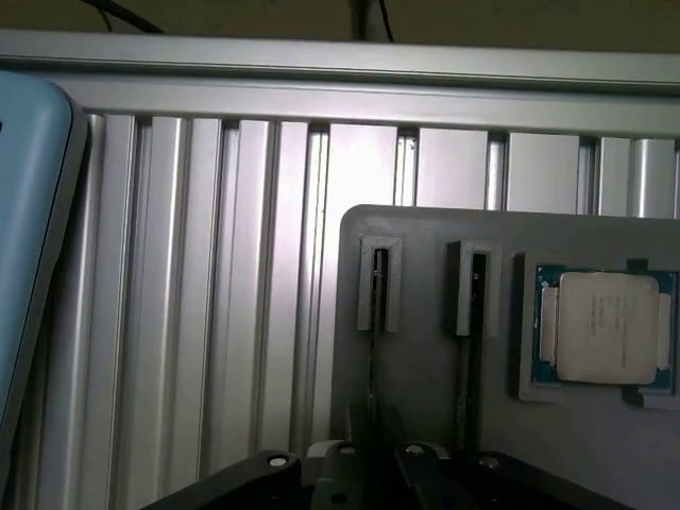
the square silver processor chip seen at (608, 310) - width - 3.8 cm
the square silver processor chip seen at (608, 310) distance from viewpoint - 16.3 cm
